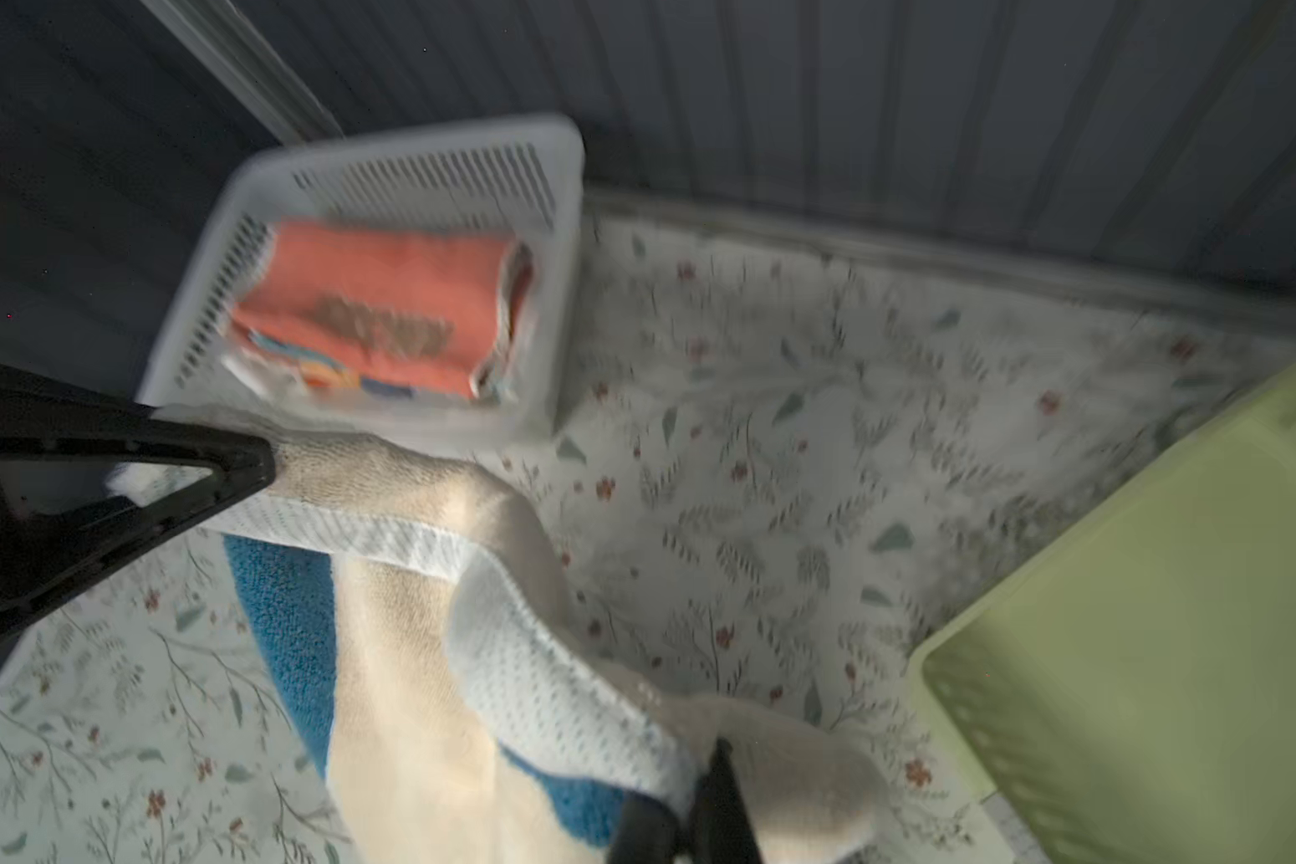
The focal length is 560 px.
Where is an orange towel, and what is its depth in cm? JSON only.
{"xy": [395, 304], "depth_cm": 47.6}
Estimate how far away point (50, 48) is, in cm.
48.2
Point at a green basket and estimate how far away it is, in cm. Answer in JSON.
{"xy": [1226, 690], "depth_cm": 31.6}
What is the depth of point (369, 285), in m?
0.48
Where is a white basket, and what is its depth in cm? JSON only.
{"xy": [484, 175], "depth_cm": 49.8}
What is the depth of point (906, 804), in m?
0.34
